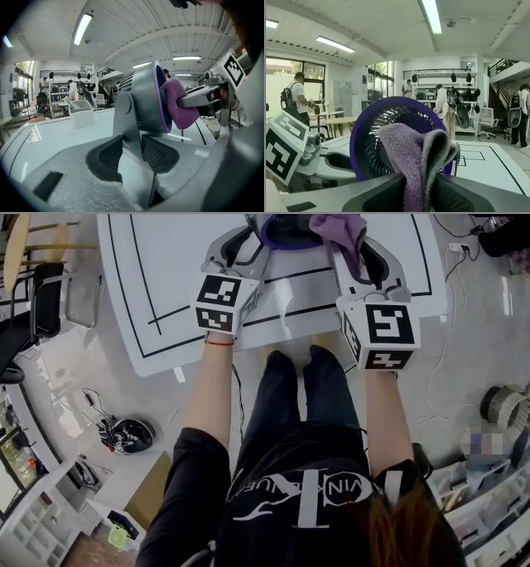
Point x=324, y=85 and the cloth at x=416, y=180: which one is nearer to the camera? Answer: cloth at x=416, y=180
Point x=347, y=71 and point x=460, y=30: which one is nearer to the camera? Answer: point x=460, y=30
Point x=365, y=149 and point x=487, y=121: which one is nearer to the camera? Answer: point x=365, y=149
What is the distance between the camera and point x=333, y=57, in meters? Answer: 4.06
In this image, is point x=364, y=56 over 10 m away from the camera? Answer: No
